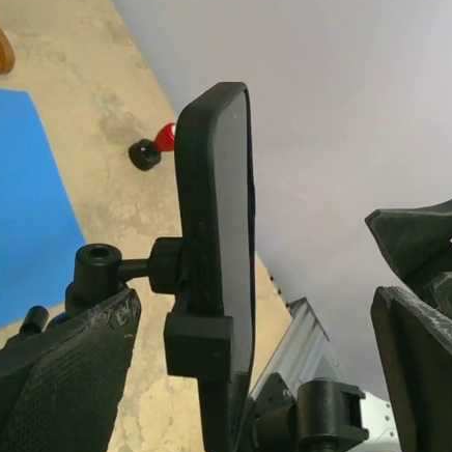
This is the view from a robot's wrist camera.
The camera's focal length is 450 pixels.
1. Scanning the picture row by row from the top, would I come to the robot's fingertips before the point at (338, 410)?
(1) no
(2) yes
(2)
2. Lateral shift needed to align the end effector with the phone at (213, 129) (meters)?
0.014 m to the left.
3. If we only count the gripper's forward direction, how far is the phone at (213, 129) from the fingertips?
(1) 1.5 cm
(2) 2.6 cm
(2)
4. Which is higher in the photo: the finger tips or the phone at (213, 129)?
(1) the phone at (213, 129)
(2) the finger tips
(1)
